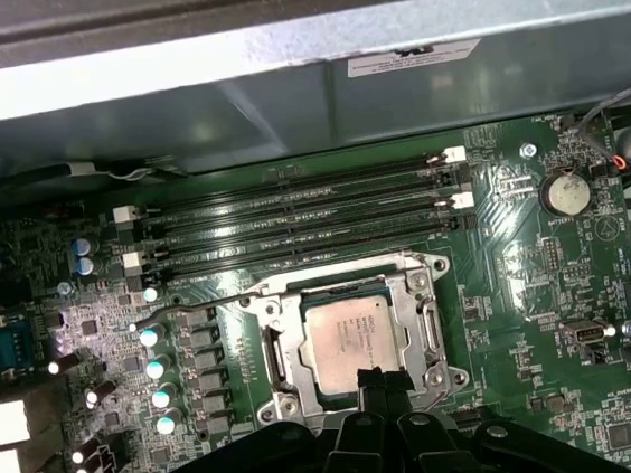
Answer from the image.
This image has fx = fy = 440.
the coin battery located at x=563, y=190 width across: 2.4 cm
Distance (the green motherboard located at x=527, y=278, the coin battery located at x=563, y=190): 4.6 cm
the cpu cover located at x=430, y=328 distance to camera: 20.8 cm
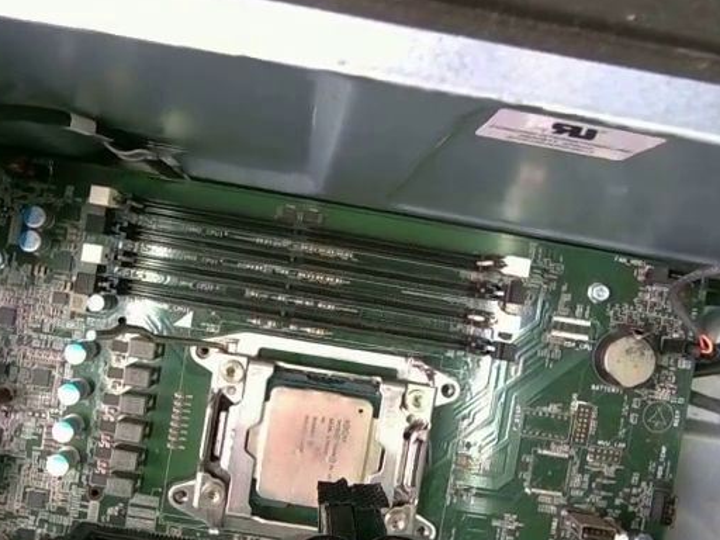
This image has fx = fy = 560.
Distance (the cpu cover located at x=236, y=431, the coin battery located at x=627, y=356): 15.2 cm
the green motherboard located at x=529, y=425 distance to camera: 21.8 cm
